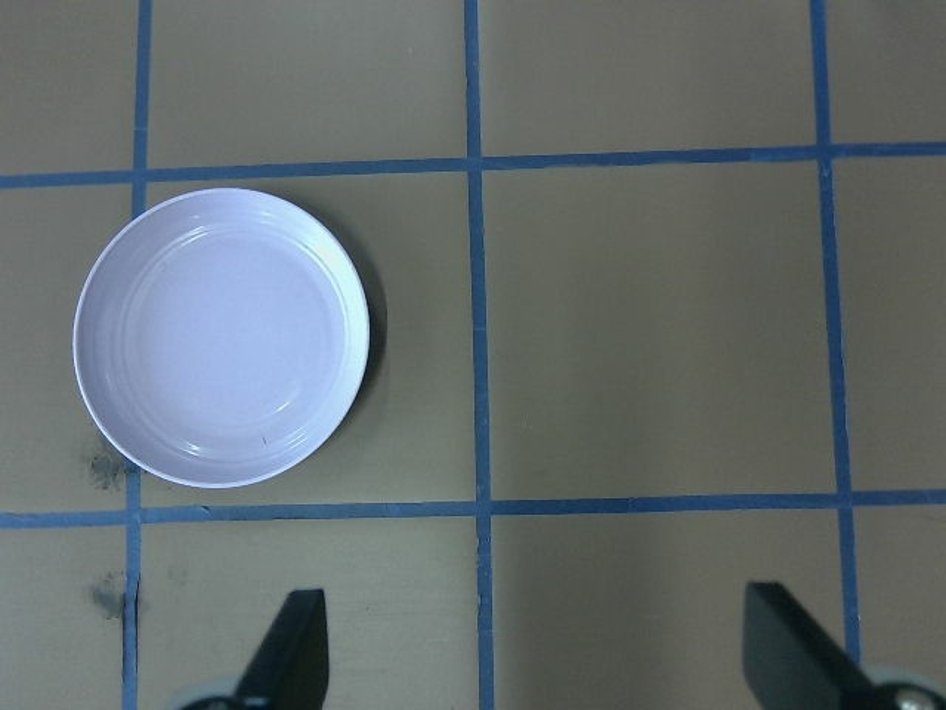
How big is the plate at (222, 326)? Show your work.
Real size ≈ 19.8 cm
Edge pixels: (220, 188), (220, 487)
Apparent size = 487 - 188 = 299 px
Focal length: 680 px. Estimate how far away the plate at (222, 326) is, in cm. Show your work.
Distance = focal length · real size / apparent size = 680 · 19.8 / 299 = 45.0 cm
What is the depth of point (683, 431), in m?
0.457
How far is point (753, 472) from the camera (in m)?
0.454
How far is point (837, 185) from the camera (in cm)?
46.8
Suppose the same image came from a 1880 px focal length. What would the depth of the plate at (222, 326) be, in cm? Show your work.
Distance = focal length · real size / apparent size = 1880 · 19.8 / 299 = 124.5 cm
